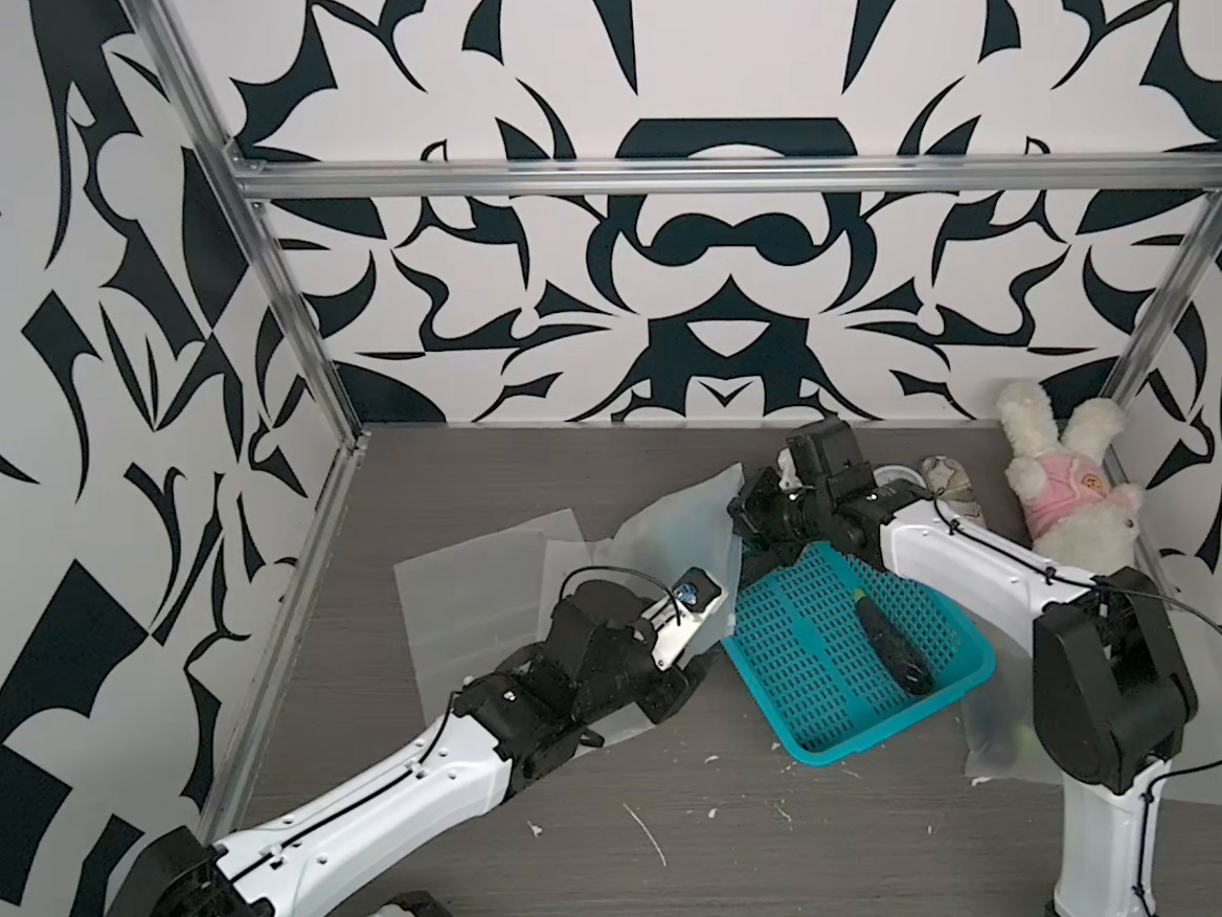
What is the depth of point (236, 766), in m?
0.93
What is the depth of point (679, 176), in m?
0.93
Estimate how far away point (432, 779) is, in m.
0.52
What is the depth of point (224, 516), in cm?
95.2
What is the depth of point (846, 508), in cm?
71.3
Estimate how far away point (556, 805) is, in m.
0.87
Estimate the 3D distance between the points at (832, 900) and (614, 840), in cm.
23.3
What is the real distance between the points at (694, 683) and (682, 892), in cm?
26.1
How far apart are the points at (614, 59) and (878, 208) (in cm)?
36.5
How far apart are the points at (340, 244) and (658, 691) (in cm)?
71.8
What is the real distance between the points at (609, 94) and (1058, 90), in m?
0.50
